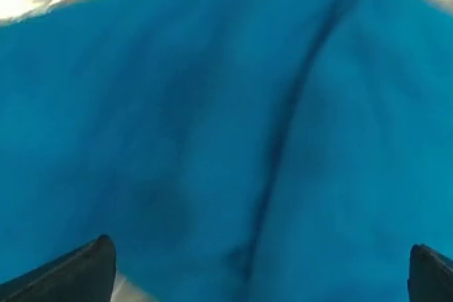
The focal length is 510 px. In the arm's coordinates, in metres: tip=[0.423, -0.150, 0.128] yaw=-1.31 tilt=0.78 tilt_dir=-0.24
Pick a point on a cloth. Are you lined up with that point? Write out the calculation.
Cloth: pixel (266, 128)
Going straight down, the gripper lands at: (179, 191)
Error right in the picture: about 0.039 m
Error up in the picture: about 0.028 m
Picture right, in the arm's axes = (cos(yaw), sin(yaw)) = (cos(-1.31), sin(-1.31)) = (0.258, -0.966)
Picture up, in the arm's axes = (-sin(yaw), cos(yaw)) = (0.966, 0.258)
Move = error right * picture right + error up * picture up = 0.039 * (0.258, -0.966) + 0.028 * (0.966, 0.258) = (0.037, -0.030) m
Target = tip + move = (0.423, -0.150) + (0.037, -0.030) = (0.460, -0.180) m
Distance to move = sqrt(0.037^2 + (-0.030)^2) = 0.048 m
Lined up (within 0.02 m)? 0.048 >= 0.02, so no
